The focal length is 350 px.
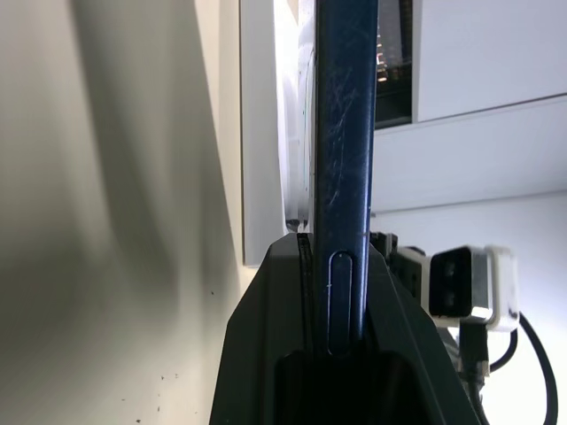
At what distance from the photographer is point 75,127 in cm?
9.1

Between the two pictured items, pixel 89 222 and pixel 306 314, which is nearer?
pixel 306 314

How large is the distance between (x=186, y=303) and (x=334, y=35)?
0.332ft

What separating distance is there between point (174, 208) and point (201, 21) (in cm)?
10.2

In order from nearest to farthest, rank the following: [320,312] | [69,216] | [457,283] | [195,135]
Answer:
1. [320,312]
2. [69,216]
3. [195,135]
4. [457,283]

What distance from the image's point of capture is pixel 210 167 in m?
0.158

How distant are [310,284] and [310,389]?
0.019 m

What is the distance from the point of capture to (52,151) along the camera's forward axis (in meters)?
0.084

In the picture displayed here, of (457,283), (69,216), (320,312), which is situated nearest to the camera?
(320,312)

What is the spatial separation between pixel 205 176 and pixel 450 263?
0.160 meters

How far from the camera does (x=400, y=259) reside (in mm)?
261

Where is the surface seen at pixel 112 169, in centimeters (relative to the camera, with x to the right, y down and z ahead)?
(-5.0, -1.3, 10.1)

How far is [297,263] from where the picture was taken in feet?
0.245

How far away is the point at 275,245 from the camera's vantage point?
0.273ft

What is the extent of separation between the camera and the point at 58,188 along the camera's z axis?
85 mm

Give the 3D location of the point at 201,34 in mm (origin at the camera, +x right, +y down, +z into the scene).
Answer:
(-39, -86, 164)

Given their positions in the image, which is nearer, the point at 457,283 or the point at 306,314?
the point at 306,314

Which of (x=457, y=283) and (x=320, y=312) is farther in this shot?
(x=457, y=283)

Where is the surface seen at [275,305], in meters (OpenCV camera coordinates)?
(-0.002, 0.017, 0.066)

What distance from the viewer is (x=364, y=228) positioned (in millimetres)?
61

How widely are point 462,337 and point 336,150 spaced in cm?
19.5

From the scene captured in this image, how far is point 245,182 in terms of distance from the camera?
0.642ft

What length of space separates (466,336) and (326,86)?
0.198m
